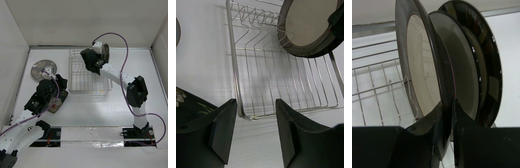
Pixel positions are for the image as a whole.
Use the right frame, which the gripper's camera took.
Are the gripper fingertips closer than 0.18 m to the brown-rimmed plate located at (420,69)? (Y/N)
Y
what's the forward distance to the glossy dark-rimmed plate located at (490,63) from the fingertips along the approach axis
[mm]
about 40 mm
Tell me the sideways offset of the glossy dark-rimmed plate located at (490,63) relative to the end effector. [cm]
4.7 cm to the right
